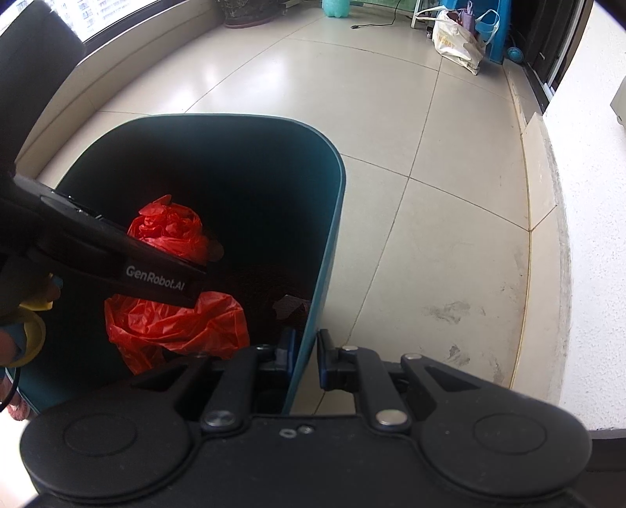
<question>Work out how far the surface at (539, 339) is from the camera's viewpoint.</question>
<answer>about 31.8 cm</answer>
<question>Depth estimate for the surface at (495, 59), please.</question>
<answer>about 85.3 cm</answer>
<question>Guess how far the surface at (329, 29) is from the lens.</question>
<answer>about 92.4 cm</answer>
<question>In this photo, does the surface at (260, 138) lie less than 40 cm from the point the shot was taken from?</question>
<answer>yes</answer>
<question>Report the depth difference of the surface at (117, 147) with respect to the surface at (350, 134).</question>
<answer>about -40.1 cm</answer>
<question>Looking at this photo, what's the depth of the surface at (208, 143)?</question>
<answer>about 17.9 cm</answer>
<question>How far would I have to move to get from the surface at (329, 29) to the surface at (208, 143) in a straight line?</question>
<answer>about 120.1 cm</answer>
